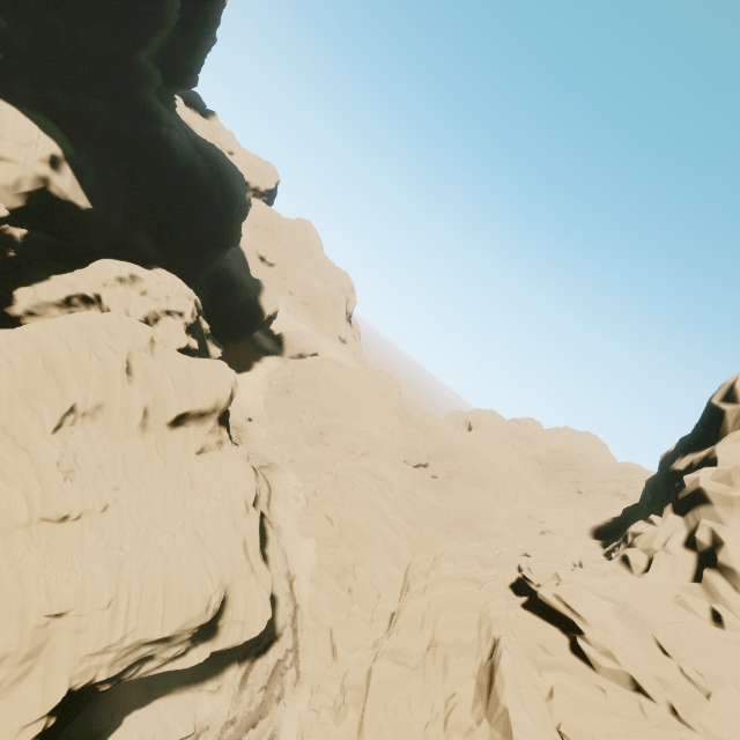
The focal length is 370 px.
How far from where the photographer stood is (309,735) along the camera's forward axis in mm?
15992

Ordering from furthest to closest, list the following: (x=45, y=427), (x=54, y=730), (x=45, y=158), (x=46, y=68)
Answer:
(x=46, y=68)
(x=45, y=158)
(x=45, y=427)
(x=54, y=730)

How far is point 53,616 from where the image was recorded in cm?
1487

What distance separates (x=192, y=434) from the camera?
27641 millimetres

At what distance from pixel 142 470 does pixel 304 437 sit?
29.2m

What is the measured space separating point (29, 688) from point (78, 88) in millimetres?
53695

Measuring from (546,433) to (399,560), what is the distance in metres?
30.9

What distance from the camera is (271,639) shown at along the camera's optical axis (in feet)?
88.2

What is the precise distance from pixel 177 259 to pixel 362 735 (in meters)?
56.9

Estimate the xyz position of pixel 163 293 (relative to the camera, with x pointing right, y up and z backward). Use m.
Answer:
(-23.93, 8.92, -42.91)

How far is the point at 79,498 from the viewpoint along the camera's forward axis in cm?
1739

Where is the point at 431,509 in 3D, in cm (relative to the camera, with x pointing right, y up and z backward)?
(643, -1447, -3844)

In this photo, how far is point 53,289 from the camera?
3644 cm

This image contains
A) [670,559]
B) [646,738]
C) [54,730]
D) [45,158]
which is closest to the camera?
[646,738]

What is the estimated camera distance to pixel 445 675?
47.1ft

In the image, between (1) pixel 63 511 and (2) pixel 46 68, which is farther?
(2) pixel 46 68

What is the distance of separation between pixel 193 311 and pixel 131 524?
111ft

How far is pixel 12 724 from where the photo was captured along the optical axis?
13602 millimetres

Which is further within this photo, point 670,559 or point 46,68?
point 46,68

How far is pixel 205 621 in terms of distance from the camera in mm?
19484

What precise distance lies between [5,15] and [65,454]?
4383cm

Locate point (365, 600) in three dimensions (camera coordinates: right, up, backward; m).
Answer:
(-0.33, -19.01, -30.50)

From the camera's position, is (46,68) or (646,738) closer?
(646,738)
